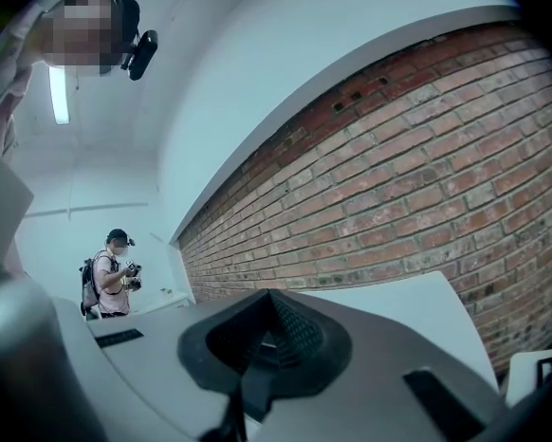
From the viewpoint of this photo, point (216, 234) is 101.9 cm away.
Weighing point (345, 163) against point (245, 200) for camera distance, the nearer is point (345, 163).
Comparing how far point (213, 159) and point (206, 215) are from the camera, the farther is point (206, 215).
The photo places point (264, 106) at a depth of 44.6 cm.
A string stretched from point (213, 159) to point (206, 215) would measure 55.7 cm.
The estimated depth of point (268, 133) from the camera is 54.1 cm.
